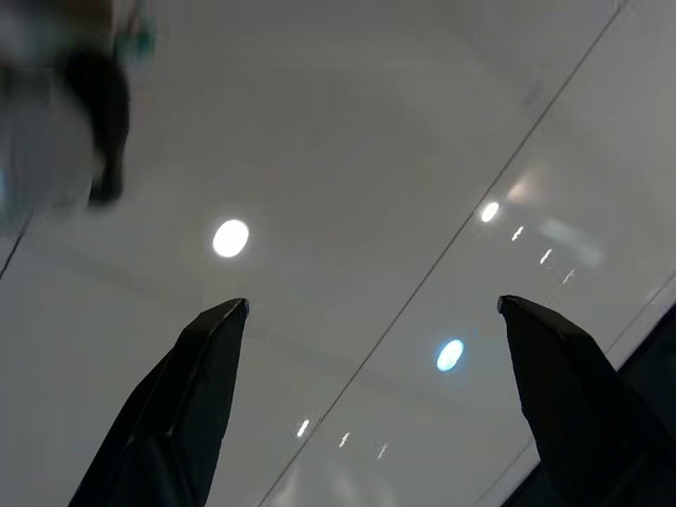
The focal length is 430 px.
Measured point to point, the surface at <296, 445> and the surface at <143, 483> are 78 centimeters apart.
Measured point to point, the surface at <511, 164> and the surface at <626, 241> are 33 centimeters apart.
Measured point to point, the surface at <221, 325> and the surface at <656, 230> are 102 centimeters apart.
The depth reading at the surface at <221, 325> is 9 centimeters.
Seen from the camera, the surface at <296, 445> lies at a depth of 78 centimeters.
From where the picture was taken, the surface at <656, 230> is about 86 centimeters away.
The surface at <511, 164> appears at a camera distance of 75 centimeters.
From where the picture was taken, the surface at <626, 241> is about 86 centimeters away.
